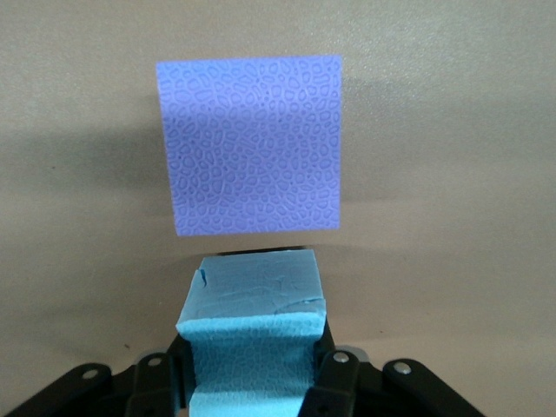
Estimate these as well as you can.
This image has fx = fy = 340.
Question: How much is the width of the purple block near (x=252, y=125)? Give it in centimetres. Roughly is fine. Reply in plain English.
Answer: The span of the purple block near (x=252, y=125) from edge to edge is 6 cm.

